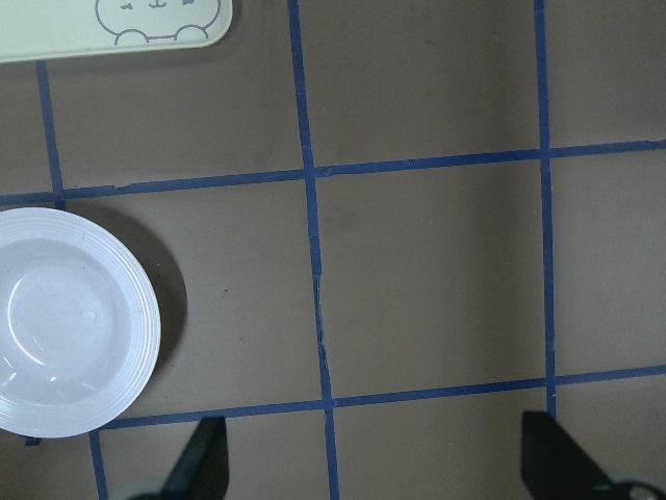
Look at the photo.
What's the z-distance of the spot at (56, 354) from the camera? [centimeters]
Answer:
48.3 cm.
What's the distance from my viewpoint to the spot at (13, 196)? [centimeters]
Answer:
47.0 cm.
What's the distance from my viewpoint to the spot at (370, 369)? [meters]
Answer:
0.506 m.
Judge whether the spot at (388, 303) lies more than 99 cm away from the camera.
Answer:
No.
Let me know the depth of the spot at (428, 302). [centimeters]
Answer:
50.0 cm.
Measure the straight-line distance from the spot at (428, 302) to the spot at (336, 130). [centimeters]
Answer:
19.7 cm.
